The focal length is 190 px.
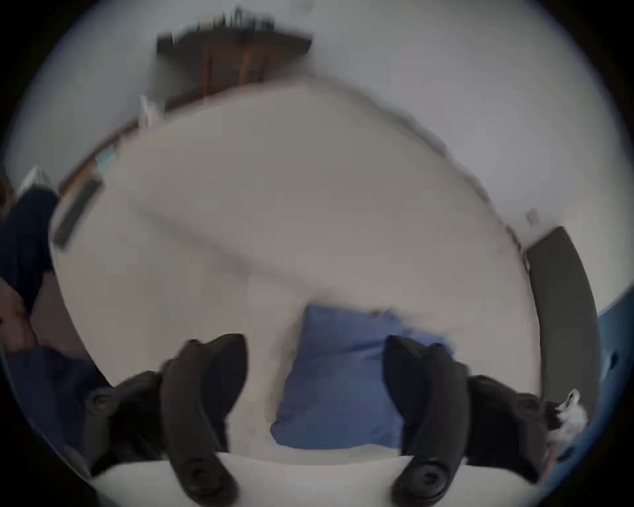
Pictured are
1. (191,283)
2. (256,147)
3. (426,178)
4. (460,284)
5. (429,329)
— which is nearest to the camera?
(191,283)

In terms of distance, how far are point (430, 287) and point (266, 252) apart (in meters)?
0.331

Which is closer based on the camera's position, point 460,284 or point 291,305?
point 291,305

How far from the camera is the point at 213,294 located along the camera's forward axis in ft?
0.666

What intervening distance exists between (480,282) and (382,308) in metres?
0.476

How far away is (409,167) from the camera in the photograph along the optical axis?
619 millimetres

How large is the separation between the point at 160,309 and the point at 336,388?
0.240 meters

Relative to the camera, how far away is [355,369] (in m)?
0.219

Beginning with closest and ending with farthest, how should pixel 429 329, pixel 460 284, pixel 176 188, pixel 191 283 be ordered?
pixel 191 283, pixel 176 188, pixel 429 329, pixel 460 284

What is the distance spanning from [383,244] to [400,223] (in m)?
0.103

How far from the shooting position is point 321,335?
227 mm

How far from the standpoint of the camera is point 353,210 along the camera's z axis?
1.191 ft

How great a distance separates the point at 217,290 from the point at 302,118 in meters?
0.565

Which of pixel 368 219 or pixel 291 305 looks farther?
pixel 368 219

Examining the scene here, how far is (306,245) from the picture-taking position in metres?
0.285

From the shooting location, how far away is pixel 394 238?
1.221 ft

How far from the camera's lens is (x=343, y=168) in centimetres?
42.5

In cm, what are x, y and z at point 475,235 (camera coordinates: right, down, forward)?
(68.4, -8.3, 62.1)

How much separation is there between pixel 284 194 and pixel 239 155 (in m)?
0.135

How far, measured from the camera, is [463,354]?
0.297 m

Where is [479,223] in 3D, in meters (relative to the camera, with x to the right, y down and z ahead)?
(0.847, -0.160, 0.732)

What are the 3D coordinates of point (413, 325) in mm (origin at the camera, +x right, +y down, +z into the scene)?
(168, 125, 286)

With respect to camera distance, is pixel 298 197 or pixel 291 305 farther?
pixel 298 197
